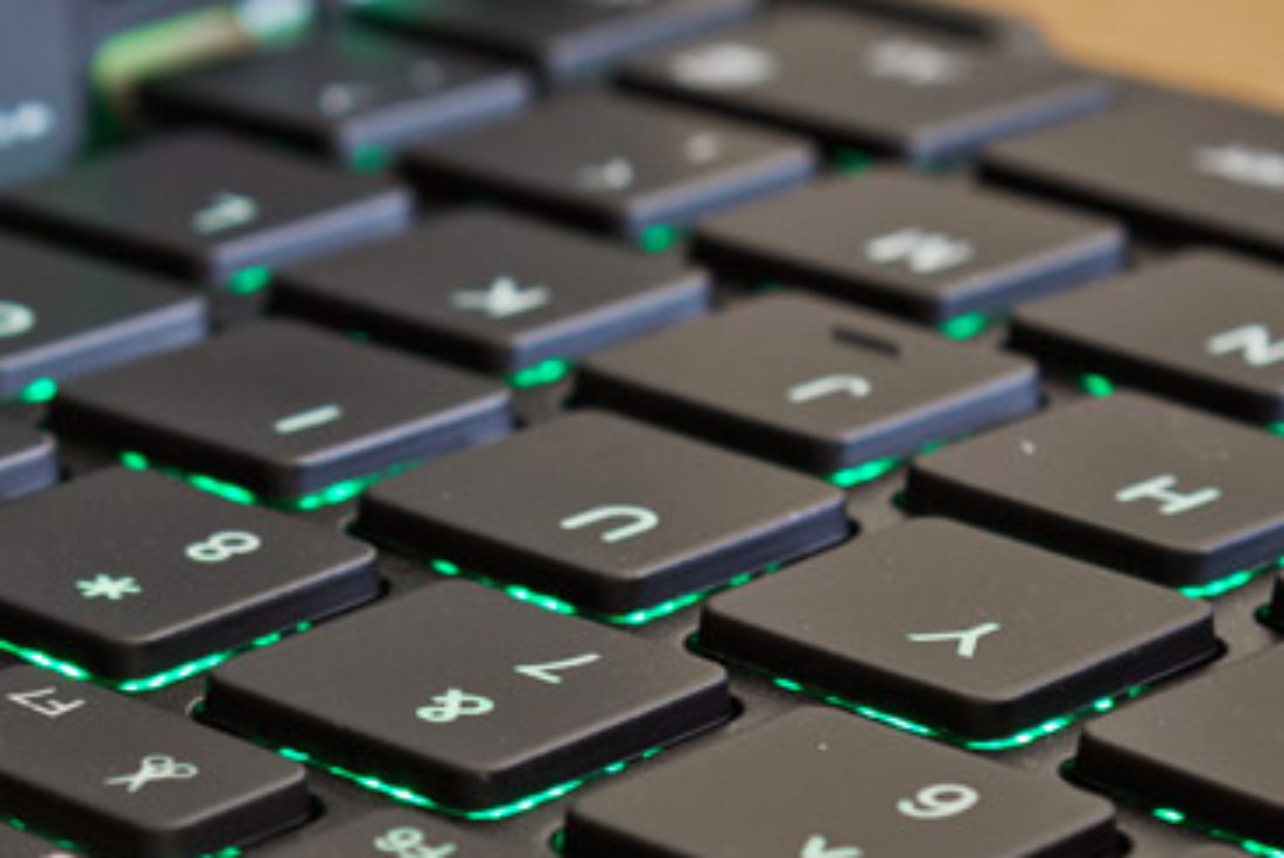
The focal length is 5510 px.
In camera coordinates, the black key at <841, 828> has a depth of 193 mm.
